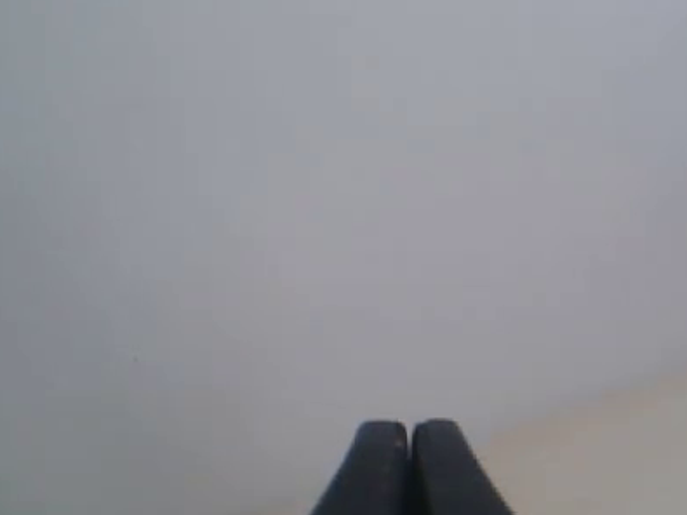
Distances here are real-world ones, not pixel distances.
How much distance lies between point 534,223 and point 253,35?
0.776 feet

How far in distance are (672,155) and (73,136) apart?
0.414 metres

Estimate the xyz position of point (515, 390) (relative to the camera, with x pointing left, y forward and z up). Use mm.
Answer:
(-133, 657, -103)

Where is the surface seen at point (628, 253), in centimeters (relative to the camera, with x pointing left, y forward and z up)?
(-21.0, 62.1, 0.3)

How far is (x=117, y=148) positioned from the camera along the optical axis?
59.6 cm

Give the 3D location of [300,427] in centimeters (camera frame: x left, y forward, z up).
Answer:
(3.3, 66.6, -13.0)

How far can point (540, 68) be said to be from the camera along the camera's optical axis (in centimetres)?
57.4

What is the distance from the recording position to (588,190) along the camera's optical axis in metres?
0.605

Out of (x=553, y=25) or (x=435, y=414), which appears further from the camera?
(x=435, y=414)

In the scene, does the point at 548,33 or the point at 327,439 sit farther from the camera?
the point at 327,439

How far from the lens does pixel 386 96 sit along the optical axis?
0.582 meters

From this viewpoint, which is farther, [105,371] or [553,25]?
[105,371]

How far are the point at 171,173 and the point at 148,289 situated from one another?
0.089 m

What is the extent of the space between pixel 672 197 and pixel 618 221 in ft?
0.138

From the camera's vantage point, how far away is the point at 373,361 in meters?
0.649

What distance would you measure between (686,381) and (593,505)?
0.152m

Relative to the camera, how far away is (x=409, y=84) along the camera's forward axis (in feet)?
1.900

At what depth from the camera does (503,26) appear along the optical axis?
1.843 feet

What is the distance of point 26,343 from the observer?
0.642 m

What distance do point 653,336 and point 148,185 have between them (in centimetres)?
38.8

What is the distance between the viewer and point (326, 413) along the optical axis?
662 millimetres
